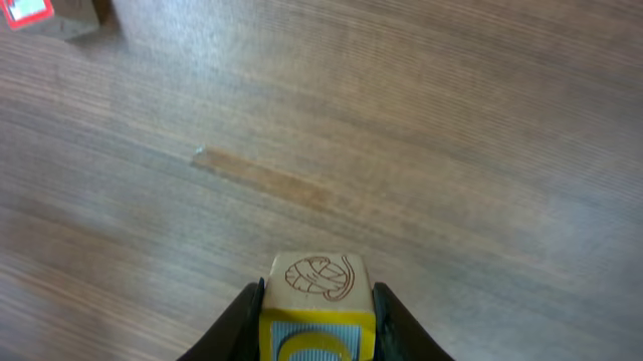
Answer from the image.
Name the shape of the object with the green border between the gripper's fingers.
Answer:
The border is yellow, not green; it's a cube.
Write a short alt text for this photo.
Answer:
A black gripper holds a decorated toy block above a brown wood-grain surface, with another block in the corner.
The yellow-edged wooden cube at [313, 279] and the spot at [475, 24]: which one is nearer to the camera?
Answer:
The yellow-edged wooden cube at [313, 279] is the nearer one.
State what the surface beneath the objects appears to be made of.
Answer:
Wood, or a wood-look material
